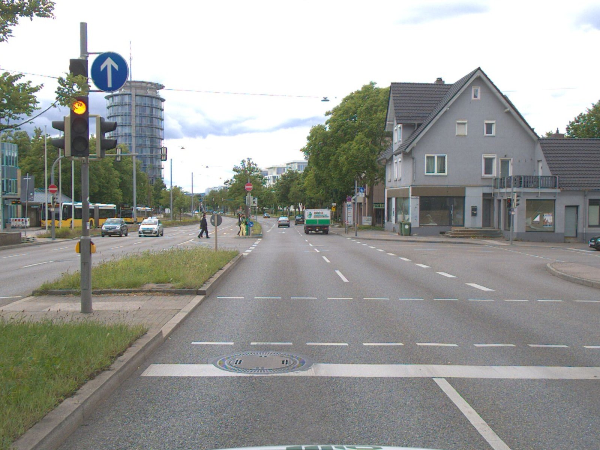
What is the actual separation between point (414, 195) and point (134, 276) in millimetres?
35317

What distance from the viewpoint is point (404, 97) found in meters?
49.6

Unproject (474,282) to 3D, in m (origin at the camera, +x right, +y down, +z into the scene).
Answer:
(4.32, 1.35, 14.95)

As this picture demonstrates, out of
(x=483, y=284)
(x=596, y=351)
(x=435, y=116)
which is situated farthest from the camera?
(x=435, y=116)

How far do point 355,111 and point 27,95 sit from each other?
196 feet

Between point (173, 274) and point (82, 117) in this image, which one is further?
point (173, 274)

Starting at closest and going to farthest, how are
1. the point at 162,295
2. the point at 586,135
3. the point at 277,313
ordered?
the point at 277,313 < the point at 162,295 < the point at 586,135

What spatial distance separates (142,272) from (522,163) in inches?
1519

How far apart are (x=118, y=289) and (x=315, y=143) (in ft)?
176

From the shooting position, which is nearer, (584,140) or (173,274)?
(173,274)

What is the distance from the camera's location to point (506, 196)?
4371cm

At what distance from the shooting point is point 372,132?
61108mm

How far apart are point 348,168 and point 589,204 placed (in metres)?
24.7

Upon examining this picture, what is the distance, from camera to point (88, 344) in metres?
5.71

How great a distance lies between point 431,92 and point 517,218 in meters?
13.7

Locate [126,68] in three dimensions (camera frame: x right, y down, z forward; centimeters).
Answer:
(-264, -227, 919)

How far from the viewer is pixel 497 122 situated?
4554 cm

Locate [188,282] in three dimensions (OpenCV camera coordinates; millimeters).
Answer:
(-2156, 1063, 11710)

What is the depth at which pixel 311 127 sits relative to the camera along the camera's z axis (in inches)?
2605

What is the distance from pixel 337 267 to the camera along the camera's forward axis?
1830 centimetres

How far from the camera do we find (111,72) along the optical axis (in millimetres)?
9205

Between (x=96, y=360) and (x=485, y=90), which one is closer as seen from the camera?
(x=96, y=360)

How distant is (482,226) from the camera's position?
45806mm
